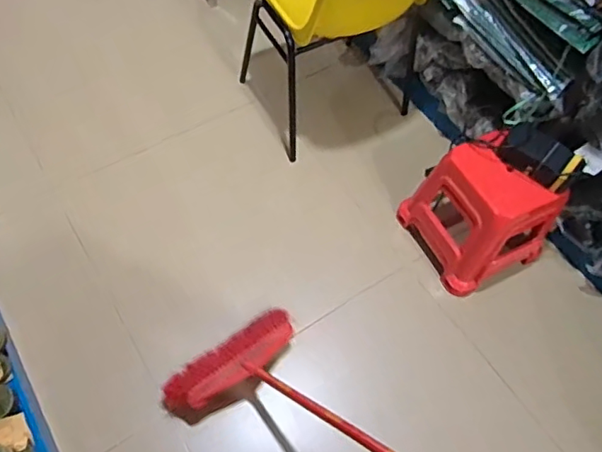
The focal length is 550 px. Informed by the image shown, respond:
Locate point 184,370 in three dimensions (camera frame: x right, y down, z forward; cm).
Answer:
(-29.5, 36.6, 139.1)

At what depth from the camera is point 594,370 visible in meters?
1.58

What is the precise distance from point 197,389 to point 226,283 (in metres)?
0.36

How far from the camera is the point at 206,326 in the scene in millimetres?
1549

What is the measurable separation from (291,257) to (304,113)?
0.58 metres

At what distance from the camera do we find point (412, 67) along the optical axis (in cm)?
189.0

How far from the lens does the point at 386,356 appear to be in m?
1.58

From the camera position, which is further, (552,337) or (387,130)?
(387,130)

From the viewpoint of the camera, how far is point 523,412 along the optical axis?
4.900ft

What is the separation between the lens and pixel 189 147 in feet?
6.10

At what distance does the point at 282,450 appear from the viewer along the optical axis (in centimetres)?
138.4

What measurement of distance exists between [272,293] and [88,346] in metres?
0.53

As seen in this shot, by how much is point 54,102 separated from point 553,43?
1.64 meters

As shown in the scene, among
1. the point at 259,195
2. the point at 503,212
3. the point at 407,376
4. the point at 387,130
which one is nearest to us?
the point at 503,212

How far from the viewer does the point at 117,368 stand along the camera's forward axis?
145.5 centimetres

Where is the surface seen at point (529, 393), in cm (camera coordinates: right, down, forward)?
(61.0, 44.7, 151.3)

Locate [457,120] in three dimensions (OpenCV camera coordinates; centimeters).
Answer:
(52.4, -35.6, 186.1)

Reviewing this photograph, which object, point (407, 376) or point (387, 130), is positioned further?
point (387, 130)

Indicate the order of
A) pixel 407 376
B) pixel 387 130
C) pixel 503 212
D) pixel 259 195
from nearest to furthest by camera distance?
pixel 503 212
pixel 407 376
pixel 259 195
pixel 387 130

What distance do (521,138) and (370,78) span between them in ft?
2.77

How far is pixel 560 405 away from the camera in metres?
1.51

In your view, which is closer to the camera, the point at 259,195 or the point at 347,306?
the point at 347,306

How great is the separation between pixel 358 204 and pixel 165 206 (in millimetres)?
621
